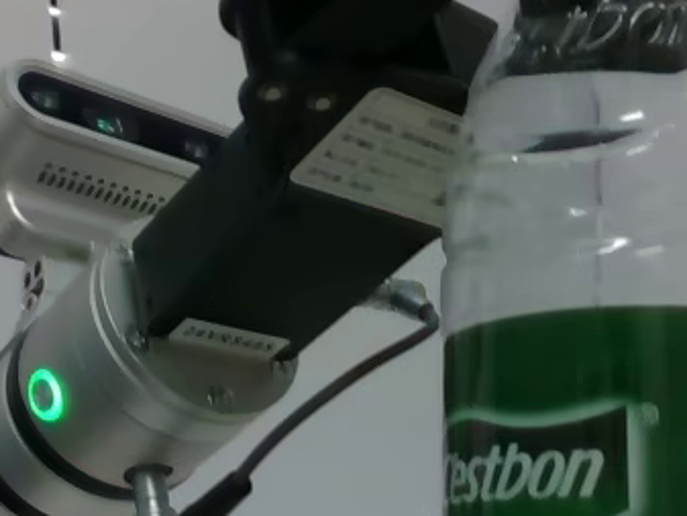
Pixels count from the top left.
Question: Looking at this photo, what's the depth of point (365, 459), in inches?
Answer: 32 in.

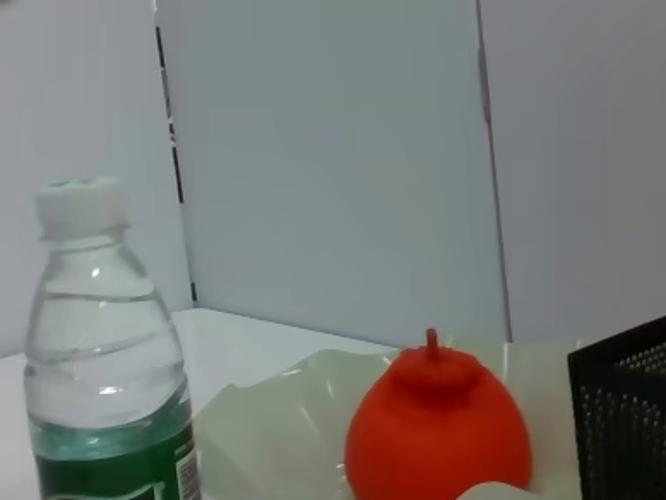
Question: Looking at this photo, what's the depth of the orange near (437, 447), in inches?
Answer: 18 in.

